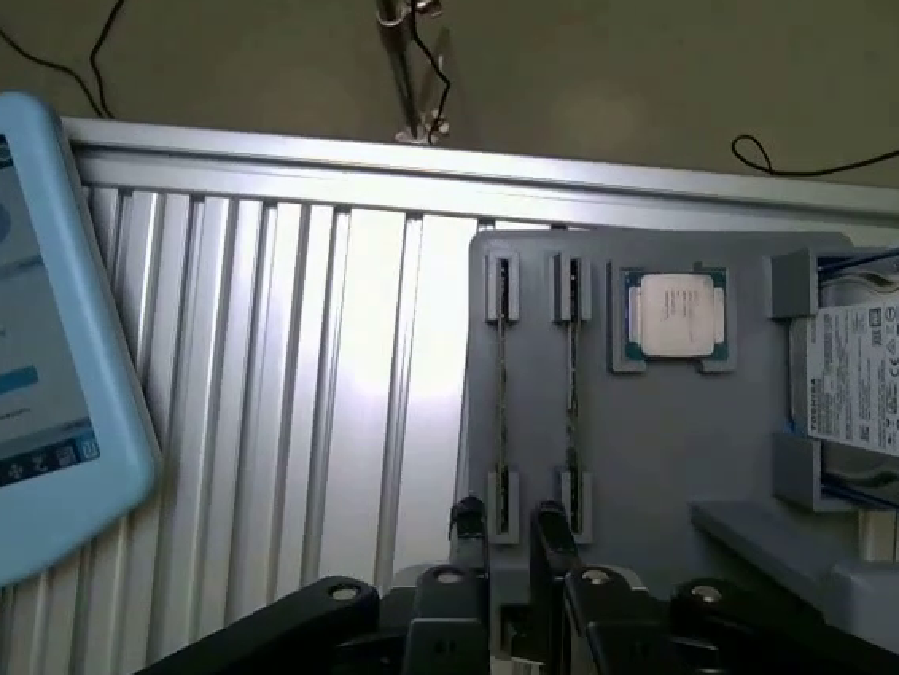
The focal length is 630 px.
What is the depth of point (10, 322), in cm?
29.6
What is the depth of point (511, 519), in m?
0.30
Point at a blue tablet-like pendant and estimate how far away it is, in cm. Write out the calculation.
Pixel: (19, 331)
Edge pixels: (54, 115), (54, 562)
Span in the image = 562 - 115 = 447 px
Actual span ≈ 21.5 cm
Depth = focal length * actual span / span in the image = 630 * 21.5 / 447 = 30.3 cm
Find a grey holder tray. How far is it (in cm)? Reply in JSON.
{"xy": [646, 444], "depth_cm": 32.5}
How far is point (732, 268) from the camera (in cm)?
32.2
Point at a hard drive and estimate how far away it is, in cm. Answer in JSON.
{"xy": [887, 387], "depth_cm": 24.7}
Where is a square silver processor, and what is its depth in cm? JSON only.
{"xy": [677, 317], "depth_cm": 31.4}
